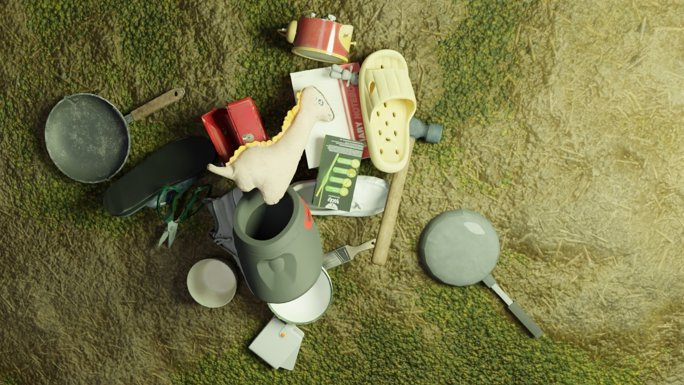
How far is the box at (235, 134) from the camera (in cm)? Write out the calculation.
Edge pixels: (211, 140), (260, 116)
Physical size parallel to the image plane ≈ 11.6 cm
Size in the image = sqrt((260 - 211)^2 + (140 - 116)^2) = 55 px
Focal length ≈ 490 px
Distance from the camera = focal length * physical size / size in the image = 490 * 11.6 / 55 = 103.3 cm
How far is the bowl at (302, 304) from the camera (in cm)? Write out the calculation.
Edge pixels: (274, 315), (330, 278)
Physical size parallel to the image plane ≈ 15.2 cm
Size in the image = sqrt((330 - 274)^2 + (315 - 278)^2) = 67 px
Distance from the camera = focal length * physical size / size in the image = 490 * 15.2 / 67 = 111.2 cm
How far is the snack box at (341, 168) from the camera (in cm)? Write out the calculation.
Edge pixels: (345, 138), (330, 209)
Physical size parallel to the image plane ≈ 15.1 cm
Size in the image = sqrt((345 - 330)^2 + (209 - 138)^2) = 73 px
Distance from the camera = focal length * physical size / size in the image = 490 * 15.1 / 73 = 101.4 cm
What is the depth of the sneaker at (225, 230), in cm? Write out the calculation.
Edge pixels: (242, 191), (241, 272)
Physical size parallel to the image plane ≈ 18.4 cm
Size in the image = sqrt((242 - 241)^2 + (272 - 191)^2) = 81 px
Distance from the camera = focal length * physical size / size in the image = 490 * 18.4 / 81 = 111.3 cm
